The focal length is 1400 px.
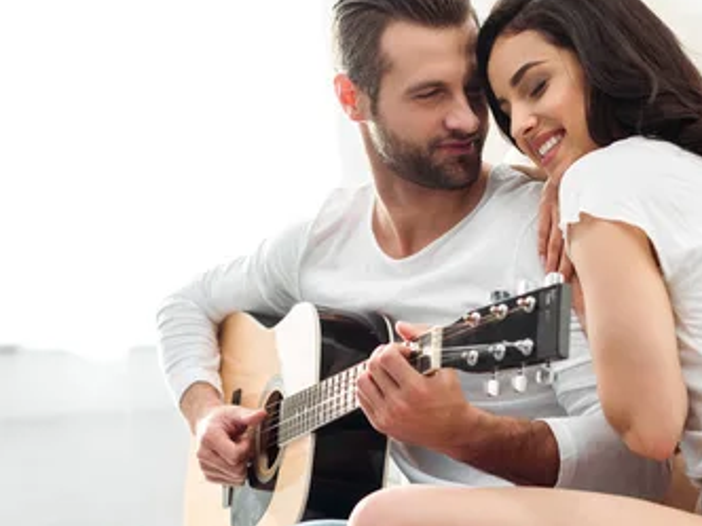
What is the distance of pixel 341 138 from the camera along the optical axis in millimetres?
3029

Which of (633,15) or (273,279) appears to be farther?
(273,279)

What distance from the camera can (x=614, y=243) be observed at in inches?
46.1

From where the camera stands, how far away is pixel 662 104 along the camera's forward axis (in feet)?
4.40

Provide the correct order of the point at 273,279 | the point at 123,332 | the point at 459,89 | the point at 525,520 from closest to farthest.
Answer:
the point at 525,520, the point at 459,89, the point at 273,279, the point at 123,332

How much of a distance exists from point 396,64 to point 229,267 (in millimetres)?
502

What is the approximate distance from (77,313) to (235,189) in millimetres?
426

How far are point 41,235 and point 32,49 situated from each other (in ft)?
1.17

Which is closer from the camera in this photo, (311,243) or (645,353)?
(645,353)

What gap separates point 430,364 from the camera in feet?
4.44

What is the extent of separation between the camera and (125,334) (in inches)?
108

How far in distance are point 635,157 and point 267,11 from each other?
6.05 feet

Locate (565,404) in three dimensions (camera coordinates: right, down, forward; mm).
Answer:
(231, 152, 1503)

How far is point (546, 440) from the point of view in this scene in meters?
1.40

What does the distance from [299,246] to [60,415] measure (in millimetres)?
936

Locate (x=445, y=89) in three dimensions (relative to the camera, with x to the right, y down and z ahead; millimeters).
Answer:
(112, -207, 1671)

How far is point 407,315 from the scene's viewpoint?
5.54 feet

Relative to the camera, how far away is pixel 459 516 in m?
1.09

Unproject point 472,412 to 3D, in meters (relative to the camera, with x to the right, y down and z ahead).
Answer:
(0.12, 0.14, 1.34)

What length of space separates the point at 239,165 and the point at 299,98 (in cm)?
21

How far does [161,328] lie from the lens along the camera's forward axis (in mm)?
2097

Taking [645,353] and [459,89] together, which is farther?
[459,89]

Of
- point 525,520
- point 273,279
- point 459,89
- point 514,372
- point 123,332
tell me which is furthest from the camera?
point 123,332
